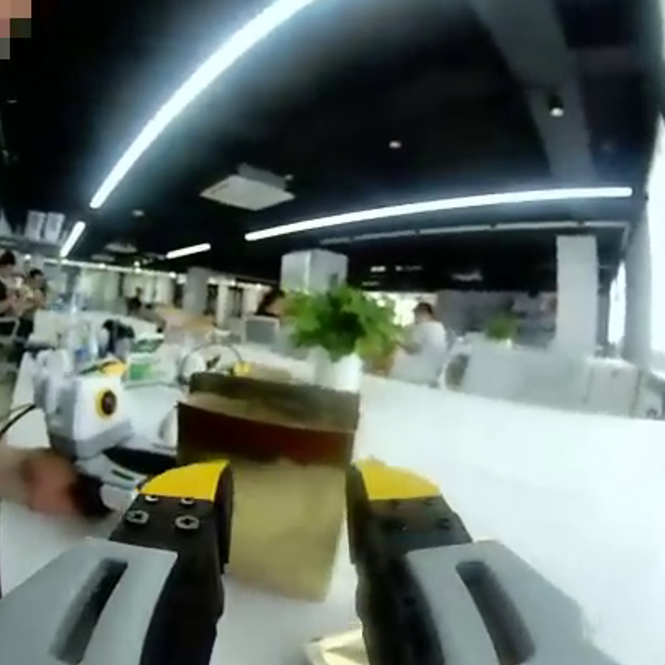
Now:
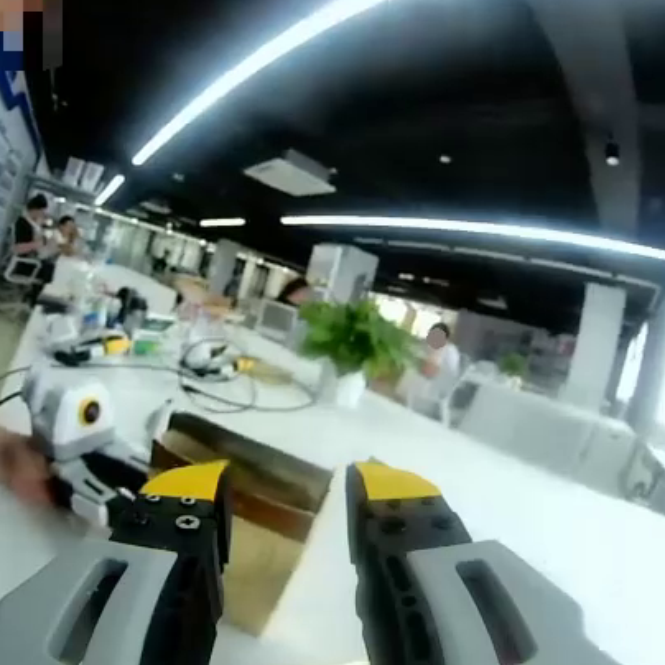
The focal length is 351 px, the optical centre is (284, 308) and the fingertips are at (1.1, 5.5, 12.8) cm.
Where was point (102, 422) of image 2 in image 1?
[119, 413]
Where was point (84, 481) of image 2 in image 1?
[112, 472]
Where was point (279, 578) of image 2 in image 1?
[325, 539]
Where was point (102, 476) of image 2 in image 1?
[129, 465]
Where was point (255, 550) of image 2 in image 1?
[299, 509]
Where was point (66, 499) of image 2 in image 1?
[95, 495]
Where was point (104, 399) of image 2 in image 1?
[118, 389]
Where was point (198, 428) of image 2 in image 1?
[229, 382]
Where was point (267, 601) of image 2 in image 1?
[320, 564]
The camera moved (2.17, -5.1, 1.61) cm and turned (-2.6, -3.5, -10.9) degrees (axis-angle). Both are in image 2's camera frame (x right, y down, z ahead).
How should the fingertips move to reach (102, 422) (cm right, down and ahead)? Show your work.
Match in image 1: (119, 413)
Lens distortion: too large to triangulate
Depth by eye ~ 28.0 cm
Right of the camera ~ -16.8 cm
Down from the camera ~ 10.5 cm
From the fingertips = (right, down, depth) - fingertips = (-16.8, 10.5, 28.0) - (1.1, 5.5, 12.8) = (-17.9, 5.0, 15.2) cm
Is that point where the fingertips would close? no
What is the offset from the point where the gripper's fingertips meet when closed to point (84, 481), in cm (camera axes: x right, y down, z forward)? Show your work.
Match in image 1: (112, 472)
Lens distortion: too large to triangulate
Depth by eye ~ 22.9 cm
Right of the camera ~ -16.5 cm
Down from the camera ~ 14.3 cm
From the fingertips = (right, down, depth) - fingertips = (-16.5, 14.3, 22.9) - (1.1, 5.5, 12.8) = (-17.6, 8.8, 10.1) cm
Is that point where the fingertips would close? no
